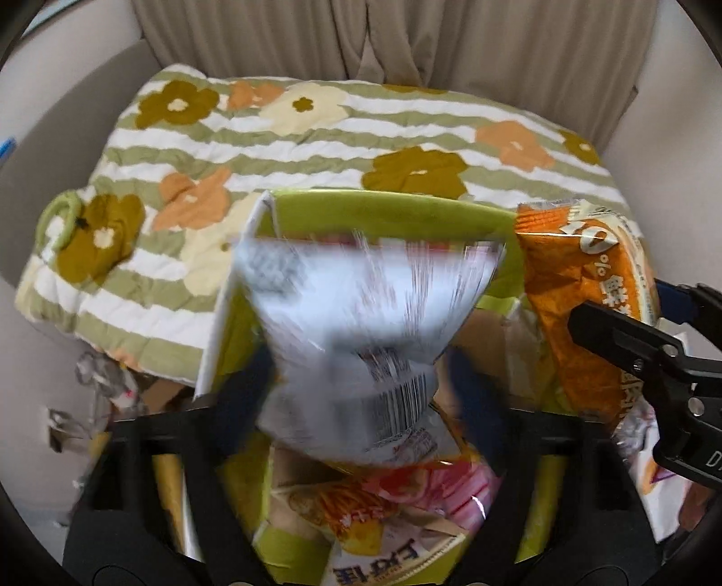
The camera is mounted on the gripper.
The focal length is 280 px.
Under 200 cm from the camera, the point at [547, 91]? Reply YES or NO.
YES
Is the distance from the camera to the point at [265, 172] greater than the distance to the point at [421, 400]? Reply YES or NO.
YES
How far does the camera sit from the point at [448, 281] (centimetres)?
8.5 cm
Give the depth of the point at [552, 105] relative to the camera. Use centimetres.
78.5 cm
